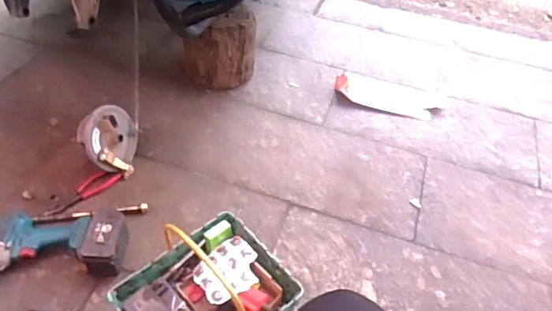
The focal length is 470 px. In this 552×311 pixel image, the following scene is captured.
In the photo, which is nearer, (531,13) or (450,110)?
(450,110)

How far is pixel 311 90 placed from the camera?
4.852ft

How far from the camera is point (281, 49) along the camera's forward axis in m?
1.647

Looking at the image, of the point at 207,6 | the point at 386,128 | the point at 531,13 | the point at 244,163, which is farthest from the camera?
the point at 531,13

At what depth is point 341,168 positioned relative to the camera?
1238mm

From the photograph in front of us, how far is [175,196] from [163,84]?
1.599 feet

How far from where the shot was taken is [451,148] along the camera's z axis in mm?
1350

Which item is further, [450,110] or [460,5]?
[460,5]

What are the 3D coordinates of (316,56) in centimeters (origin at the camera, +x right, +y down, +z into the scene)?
(14.0, -34.2, 162.7)

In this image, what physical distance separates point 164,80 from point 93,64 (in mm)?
239

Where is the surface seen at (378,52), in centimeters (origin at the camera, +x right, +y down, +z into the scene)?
(36.1, -36.1, 165.1)

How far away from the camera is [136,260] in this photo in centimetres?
99.2

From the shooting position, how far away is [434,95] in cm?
151.4

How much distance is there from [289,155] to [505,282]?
1.940 ft

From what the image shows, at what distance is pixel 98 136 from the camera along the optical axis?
1092 mm

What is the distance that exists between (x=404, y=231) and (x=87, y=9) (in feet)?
2.975

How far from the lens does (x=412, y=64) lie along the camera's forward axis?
1620 millimetres

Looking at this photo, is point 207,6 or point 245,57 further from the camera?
point 245,57

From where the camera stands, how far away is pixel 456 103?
4.862ft

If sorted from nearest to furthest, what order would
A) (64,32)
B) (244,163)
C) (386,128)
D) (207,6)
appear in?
(207,6), (244,163), (386,128), (64,32)

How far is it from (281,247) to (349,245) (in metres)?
0.158

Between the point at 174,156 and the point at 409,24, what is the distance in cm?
113.8

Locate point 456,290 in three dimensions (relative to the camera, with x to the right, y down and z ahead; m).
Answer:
(0.392, 0.291, 1.020)
